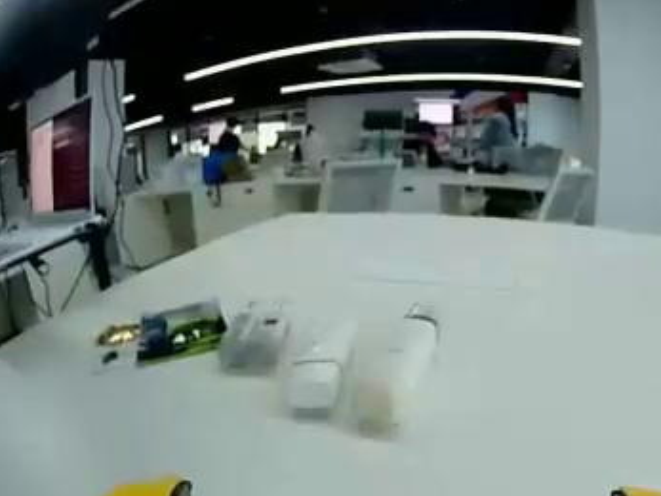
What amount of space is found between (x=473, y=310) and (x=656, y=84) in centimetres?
282.8

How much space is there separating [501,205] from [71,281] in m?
3.182

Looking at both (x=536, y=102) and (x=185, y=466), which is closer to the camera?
(x=185, y=466)

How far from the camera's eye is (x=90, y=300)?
0.639 metres

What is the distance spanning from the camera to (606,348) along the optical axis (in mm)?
349

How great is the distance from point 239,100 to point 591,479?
6302mm

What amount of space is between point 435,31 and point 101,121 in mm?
4212

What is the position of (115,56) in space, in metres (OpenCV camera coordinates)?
(-2.920, -2.632, 4.396)

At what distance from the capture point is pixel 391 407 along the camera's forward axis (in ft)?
0.877

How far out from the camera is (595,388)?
0.287 meters

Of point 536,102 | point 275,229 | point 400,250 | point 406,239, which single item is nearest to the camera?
point 400,250

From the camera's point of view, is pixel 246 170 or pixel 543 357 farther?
pixel 246 170

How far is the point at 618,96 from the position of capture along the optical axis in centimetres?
212.0

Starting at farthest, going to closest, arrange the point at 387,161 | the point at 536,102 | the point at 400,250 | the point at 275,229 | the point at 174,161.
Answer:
the point at 536,102, the point at 174,161, the point at 387,161, the point at 275,229, the point at 400,250

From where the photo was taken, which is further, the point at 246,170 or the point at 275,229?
the point at 246,170

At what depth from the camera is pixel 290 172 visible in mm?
3044

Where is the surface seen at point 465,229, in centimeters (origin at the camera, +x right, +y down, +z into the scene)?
(33.0, -4.9, 95.1)

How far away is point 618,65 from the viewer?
6.776ft

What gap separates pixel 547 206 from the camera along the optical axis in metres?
1.678

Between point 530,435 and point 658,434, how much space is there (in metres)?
0.113

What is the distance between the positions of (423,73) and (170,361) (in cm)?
610.6

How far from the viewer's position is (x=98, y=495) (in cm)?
21.2

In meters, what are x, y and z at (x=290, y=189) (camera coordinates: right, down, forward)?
(-0.291, -0.422, 2.884)
